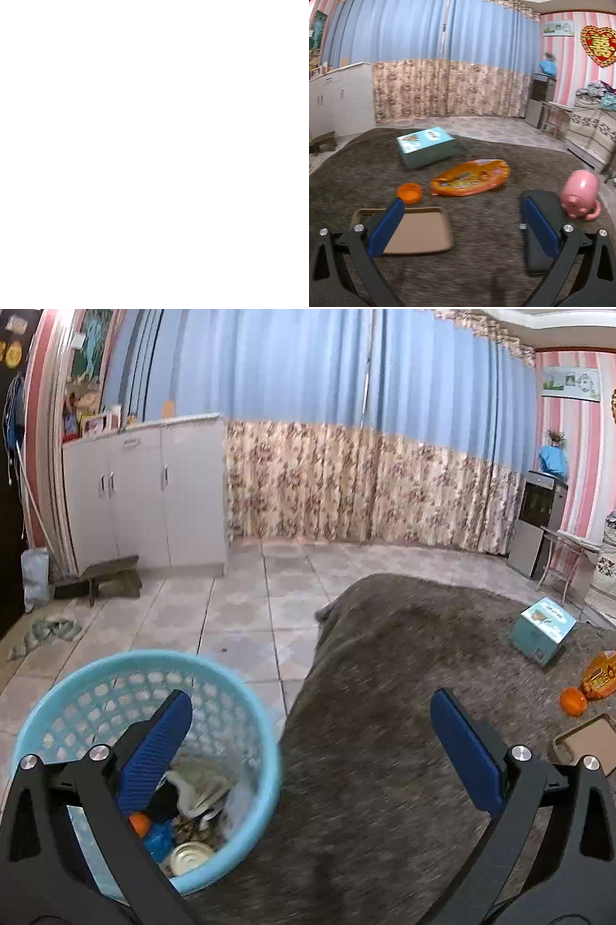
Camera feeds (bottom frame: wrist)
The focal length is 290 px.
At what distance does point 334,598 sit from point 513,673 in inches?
49.51

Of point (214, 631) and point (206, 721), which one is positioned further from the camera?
point (214, 631)

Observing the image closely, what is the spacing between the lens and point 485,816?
14.9cm

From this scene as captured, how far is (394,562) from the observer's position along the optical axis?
2.093 meters

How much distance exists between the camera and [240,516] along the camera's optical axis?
209.1cm

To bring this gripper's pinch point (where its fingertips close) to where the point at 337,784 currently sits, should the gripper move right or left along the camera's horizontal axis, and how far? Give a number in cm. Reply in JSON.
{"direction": "right", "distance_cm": 2.1}

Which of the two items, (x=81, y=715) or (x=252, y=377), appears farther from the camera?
(x=252, y=377)

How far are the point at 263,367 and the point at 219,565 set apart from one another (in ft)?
4.812

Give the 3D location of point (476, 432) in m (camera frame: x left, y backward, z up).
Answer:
(-1.510, -1.913, 1.640)

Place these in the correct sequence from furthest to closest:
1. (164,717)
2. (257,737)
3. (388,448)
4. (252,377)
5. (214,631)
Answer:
(388,448)
(252,377)
(214,631)
(257,737)
(164,717)

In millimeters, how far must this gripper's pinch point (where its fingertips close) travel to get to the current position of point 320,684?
154

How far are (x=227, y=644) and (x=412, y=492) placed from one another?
6.511 ft

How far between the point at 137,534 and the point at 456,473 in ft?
8.230

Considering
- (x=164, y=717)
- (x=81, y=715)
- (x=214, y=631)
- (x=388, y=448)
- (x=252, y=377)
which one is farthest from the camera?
(x=388, y=448)

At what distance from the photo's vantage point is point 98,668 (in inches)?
9.91

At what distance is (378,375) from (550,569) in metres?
2.249

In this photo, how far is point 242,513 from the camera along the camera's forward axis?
81.91 inches

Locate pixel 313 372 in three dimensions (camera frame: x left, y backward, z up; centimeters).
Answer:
(-3.9, -155.9, 174.9)

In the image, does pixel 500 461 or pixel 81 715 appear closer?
pixel 81 715

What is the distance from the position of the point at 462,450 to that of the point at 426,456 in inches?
15.56

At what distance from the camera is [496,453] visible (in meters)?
1.999

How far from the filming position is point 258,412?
168.3 cm

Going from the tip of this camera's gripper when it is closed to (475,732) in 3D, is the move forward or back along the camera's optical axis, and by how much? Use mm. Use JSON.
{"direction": "back", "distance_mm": 57}

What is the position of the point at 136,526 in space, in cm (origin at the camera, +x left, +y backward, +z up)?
(96.4, -138.1, 50.2)

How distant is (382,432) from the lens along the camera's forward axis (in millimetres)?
1878

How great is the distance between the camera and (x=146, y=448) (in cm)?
116.8

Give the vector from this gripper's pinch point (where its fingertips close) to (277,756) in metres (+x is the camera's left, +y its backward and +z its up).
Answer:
(0.022, -0.063, -0.068)
